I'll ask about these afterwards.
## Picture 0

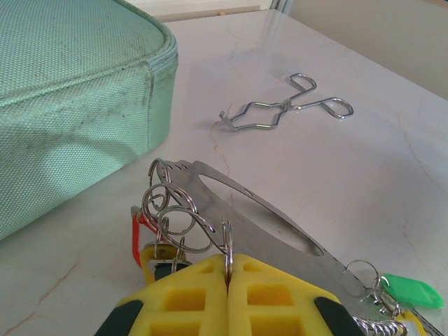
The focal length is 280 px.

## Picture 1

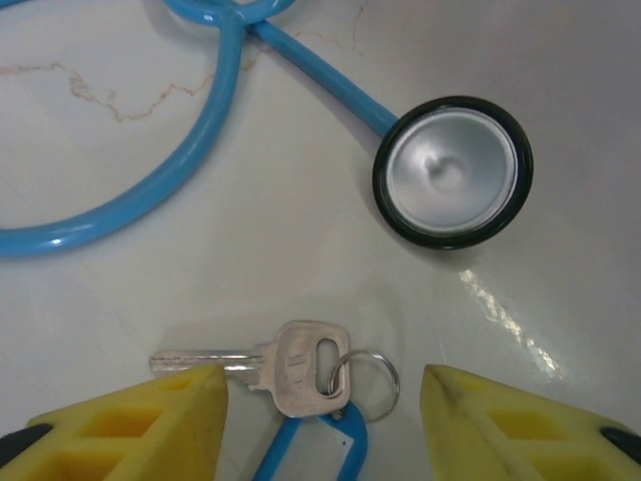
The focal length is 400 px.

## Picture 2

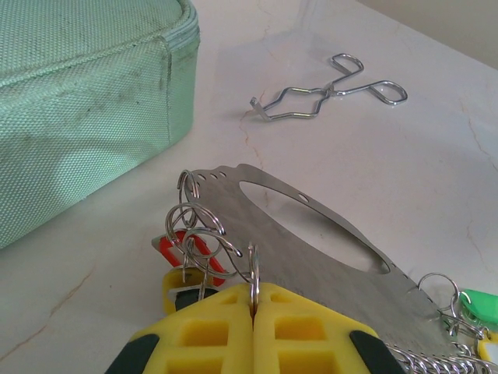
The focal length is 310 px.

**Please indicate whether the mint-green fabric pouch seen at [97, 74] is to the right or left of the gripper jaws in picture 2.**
left

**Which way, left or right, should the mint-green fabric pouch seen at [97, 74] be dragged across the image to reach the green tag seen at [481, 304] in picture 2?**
right

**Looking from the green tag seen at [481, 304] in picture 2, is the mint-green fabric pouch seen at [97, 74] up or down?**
up

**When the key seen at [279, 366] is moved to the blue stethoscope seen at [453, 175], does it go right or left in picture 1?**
right

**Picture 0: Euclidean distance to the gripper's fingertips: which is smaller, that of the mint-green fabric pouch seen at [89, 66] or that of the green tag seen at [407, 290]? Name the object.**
the mint-green fabric pouch

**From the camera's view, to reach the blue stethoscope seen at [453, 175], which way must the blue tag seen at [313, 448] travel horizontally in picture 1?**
right

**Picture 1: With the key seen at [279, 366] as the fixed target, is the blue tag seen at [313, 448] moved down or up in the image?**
up

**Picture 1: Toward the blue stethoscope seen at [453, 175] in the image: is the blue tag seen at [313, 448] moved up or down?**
up

